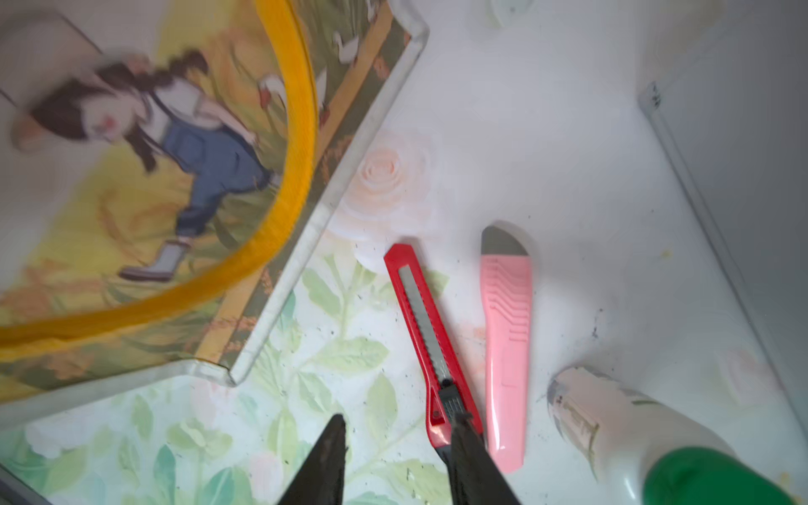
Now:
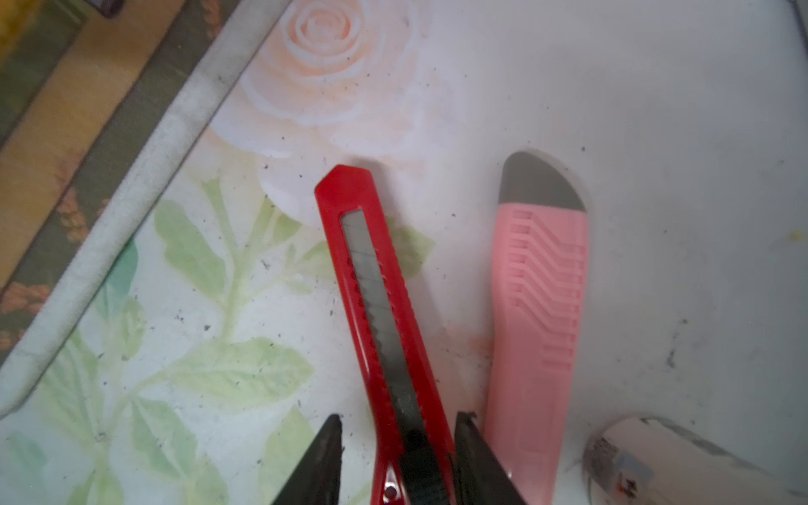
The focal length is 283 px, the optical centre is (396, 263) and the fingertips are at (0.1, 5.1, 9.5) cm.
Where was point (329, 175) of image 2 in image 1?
[391, 249]
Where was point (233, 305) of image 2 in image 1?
[345, 320]
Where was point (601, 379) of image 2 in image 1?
[552, 346]
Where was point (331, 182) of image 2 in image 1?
[391, 253]
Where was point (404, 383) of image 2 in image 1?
[439, 355]
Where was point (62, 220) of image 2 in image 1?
[262, 284]
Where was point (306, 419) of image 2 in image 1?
[387, 378]
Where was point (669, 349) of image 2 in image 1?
[593, 327]
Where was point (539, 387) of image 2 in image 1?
[510, 350]
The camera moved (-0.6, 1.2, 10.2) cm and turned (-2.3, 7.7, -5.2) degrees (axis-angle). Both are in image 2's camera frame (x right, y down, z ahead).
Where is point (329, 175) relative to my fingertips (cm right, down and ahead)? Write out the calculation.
Match in image 1: (391, 249)
Lens distortion: small
With the camera's turn undone = (391, 249) rotated by (2.3, -7.7, 5.2) degrees = (354, 235)
Parallax in y = 235 - 175 = 60 px
Pixels from centre = 235 - 263 = -28 px
Depth = (focal length * move down - pixels from centre * move ahead) / parallax = (283 * 1.2 - (-28) * 10.2) / 60 = (339.6 - (-285.6)) / 60 = 625.2 / 60 = 10.4 cm
Right of the camera ~ -2.5 cm
Down from the camera ~ -3.0 cm
From the fingertips = (right, down, depth) - fingertips = (-2.5, -3.0, 10.4) - (0.1, 5.1, 9.5) = (-2.6, -8.1, 0.9) cm
Would the fingertips close on that exact spot? no
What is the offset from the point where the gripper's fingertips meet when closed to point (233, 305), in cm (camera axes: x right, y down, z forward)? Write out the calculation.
Match in image 1: (345, 320)
Lens distortion: small
With the camera's turn undone = (345, 320) rotated by (2.3, -7.7, 5.2) degrees = (300, 303)
Parallax in x = 300 - 233 = 67 px
Pixels from centre = 300 - 396 = -96 px
Depth = (focal length * move right - pixels from centre * move ahead) / parallax = (283 * (-0.6) - (-96) * 10.2) / 67 = (-169.8 - (-979.2)) / 67 = 809.4 / 67 = 12.1 cm
Right of the camera = (x - centre x) * depth / focal length = (233 - 396) * 12.1 / 283 = -7.0 cm
Down from the camera = (y - centre y) * depth / focal length = (305 - 263) * 12.1 / 283 = 1.8 cm
From the fingertips = (right, down, depth) - fingertips = (-7.0, 1.8, 12.1) - (0.1, 5.1, 9.5) = (-7.1, -3.3, 2.6) cm
Would the fingertips close on that exact spot? no
